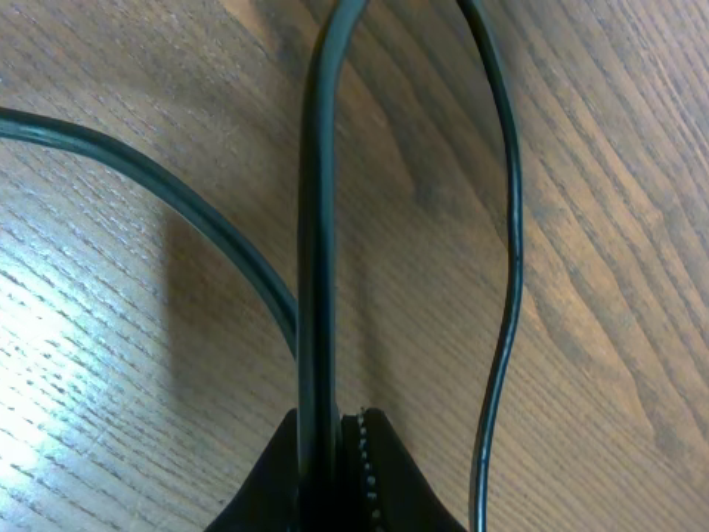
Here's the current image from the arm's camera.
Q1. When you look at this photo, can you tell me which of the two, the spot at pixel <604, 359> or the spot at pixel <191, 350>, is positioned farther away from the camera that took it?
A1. The spot at pixel <604, 359>

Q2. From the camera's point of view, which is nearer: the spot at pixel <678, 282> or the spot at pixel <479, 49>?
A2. The spot at pixel <479, 49>

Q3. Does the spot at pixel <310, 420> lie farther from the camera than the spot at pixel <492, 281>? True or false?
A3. False

